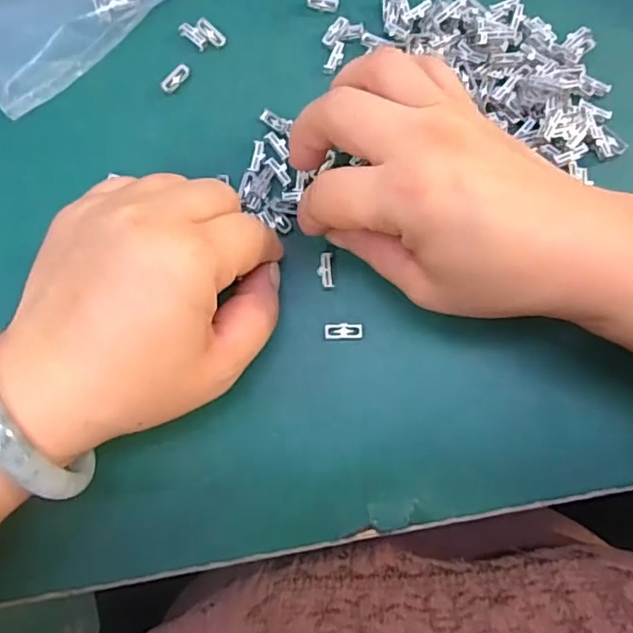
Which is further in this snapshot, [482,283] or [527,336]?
[527,336]

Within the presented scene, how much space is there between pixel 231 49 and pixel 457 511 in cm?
24.5

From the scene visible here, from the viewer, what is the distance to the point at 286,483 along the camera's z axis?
0.807 feet

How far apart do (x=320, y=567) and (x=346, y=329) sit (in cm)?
9.8

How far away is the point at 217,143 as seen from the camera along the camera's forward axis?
10.68 inches

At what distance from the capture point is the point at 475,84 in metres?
0.265

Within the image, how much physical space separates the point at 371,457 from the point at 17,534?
0.144 meters

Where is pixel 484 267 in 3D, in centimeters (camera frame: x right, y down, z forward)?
(5.7, -1.8, 18.9)

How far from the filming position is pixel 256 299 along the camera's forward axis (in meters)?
0.218

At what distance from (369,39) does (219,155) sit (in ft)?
0.324

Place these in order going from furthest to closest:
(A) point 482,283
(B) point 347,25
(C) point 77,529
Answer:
(B) point 347,25 > (C) point 77,529 > (A) point 482,283

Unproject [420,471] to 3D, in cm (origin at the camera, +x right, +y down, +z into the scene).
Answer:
(4.4, 6.3, 24.3)

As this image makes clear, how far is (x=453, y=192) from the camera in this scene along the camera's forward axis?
0.179 m

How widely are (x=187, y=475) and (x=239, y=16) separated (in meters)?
0.229

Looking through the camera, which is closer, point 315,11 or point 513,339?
point 513,339

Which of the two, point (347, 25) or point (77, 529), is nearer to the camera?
point (77, 529)

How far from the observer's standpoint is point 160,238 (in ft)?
0.591

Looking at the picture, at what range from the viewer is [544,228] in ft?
0.604

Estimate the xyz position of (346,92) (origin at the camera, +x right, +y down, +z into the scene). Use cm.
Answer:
(1.1, -8.4, 19.8)

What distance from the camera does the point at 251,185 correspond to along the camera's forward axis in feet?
0.853

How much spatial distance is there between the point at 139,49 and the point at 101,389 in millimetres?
190

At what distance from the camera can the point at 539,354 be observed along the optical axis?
0.251 m

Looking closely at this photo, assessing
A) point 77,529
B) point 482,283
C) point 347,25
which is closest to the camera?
point 482,283
